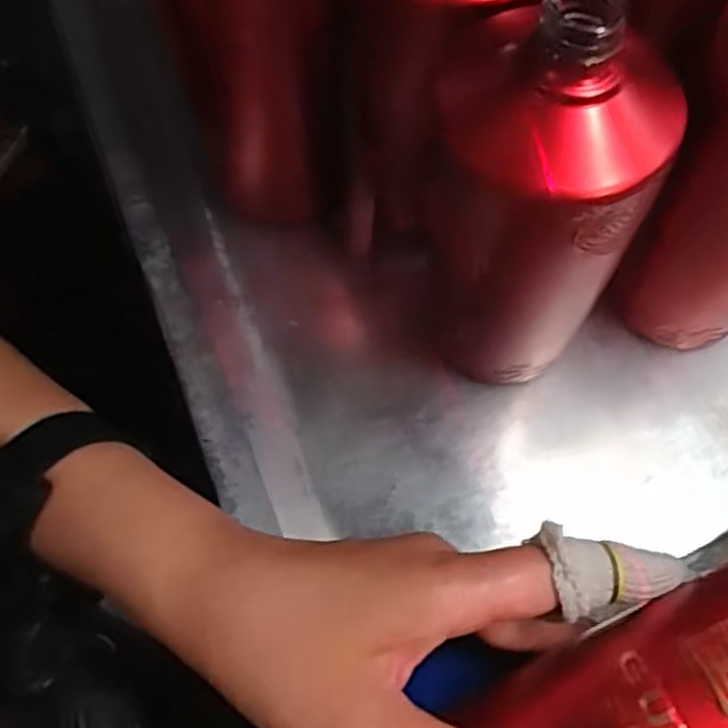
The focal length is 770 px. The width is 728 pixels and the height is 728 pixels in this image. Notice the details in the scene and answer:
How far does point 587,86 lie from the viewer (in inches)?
8.90

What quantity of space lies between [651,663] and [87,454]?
209 mm

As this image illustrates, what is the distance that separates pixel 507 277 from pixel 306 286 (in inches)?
5.61

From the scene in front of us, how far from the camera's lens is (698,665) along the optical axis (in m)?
0.229

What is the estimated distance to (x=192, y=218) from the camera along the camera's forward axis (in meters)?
0.447

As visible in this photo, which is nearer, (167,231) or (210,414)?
(210,414)

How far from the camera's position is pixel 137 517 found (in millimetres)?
273

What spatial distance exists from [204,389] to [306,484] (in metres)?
0.072

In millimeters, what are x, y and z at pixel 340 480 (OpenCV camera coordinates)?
(-10, 56, 386)

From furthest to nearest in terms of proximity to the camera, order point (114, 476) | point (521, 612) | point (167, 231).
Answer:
point (167, 231) > point (114, 476) > point (521, 612)

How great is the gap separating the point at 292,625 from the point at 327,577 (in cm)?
1.9

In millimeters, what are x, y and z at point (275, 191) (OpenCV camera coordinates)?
(-49, -98, 435)

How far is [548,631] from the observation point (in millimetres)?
281

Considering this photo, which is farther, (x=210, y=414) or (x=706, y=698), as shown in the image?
(x=210, y=414)

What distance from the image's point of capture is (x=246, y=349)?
0.414m

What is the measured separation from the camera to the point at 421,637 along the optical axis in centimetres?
24.6

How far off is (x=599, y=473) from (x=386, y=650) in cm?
17.8

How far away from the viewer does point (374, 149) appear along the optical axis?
0.403m

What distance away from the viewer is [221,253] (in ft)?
1.425

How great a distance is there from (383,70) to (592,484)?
0.739ft

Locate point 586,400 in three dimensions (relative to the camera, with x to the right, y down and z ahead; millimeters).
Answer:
(116, 18, 396)

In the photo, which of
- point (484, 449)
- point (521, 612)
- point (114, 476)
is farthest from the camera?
point (484, 449)
